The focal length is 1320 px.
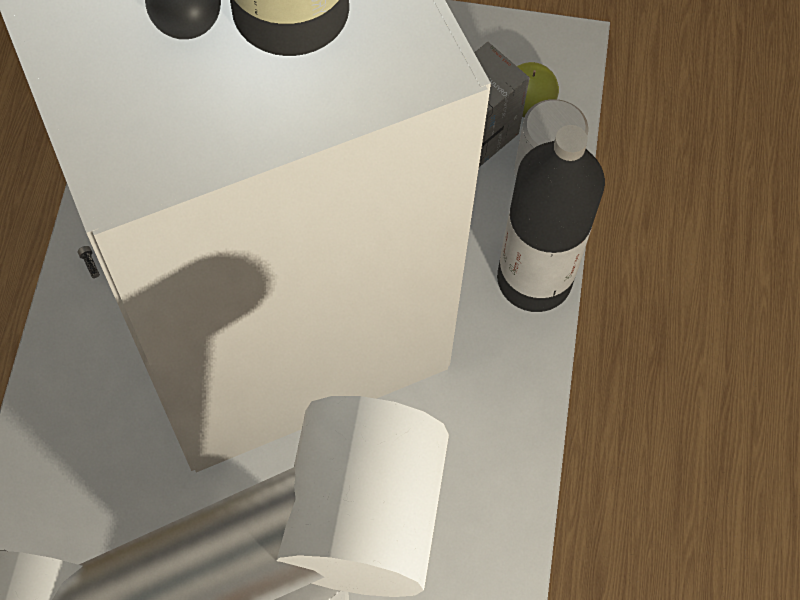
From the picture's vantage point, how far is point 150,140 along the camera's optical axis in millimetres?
940

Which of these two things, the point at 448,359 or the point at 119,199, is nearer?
the point at 119,199

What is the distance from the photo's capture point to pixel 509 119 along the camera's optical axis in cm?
154.6

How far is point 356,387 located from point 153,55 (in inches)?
21.01

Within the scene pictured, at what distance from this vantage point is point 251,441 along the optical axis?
4.650 ft

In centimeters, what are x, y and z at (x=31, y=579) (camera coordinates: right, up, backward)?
(-25.7, -19.5, -92.3)

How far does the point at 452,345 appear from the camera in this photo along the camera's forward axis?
1431 mm

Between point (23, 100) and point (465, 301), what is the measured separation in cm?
147.9

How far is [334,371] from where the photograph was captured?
1338 millimetres

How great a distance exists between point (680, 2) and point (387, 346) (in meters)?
1.716

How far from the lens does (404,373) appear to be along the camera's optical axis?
1.434m

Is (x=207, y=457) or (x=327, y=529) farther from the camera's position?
(x=207, y=457)

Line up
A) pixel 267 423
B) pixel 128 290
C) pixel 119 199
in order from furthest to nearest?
1. pixel 267 423
2. pixel 128 290
3. pixel 119 199

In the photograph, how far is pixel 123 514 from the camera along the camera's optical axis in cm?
141.0

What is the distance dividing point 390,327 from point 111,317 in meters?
0.379

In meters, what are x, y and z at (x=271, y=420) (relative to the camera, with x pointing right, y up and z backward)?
(-0.135, -0.126, -1.386)

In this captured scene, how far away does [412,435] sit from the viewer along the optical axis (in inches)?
35.34
